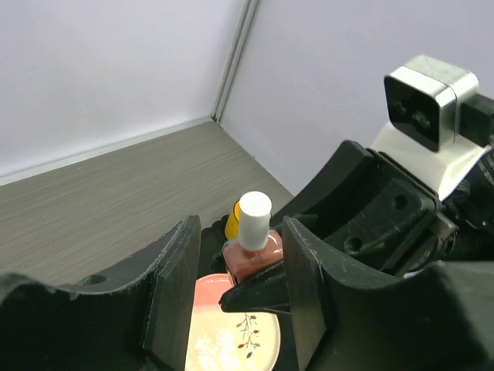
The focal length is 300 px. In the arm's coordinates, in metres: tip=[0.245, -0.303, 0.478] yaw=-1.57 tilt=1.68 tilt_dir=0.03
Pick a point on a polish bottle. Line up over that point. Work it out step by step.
Polish bottle: pixel (256, 250)
Where the gripper would land: (224, 257)
Gap right in the image ≈ 0.015 m
Gap up in the image ≈ 0.000 m
Image right, in the arm's axes = (cos(yaw), sin(yaw)) = (cos(-1.57), sin(-1.57)) = (0.001, -1.000)
Image up, in the arm's axes = (-sin(yaw), cos(yaw)) = (1.000, 0.001)
Move = gap right × image right + gap up × image up = 0.015 × (0.001, -1.000) + 0.000 × (1.000, 0.001) = (0.000, -0.015) m
New position = tip + move = (0.245, -0.303) + (0.000, -0.015) = (0.245, -0.318) m
Distance to move = √(0.000² + (-0.015)²) = 0.015 m
Lined up before the move (within 0.02 m)? 0.015 < 0.02, so yes
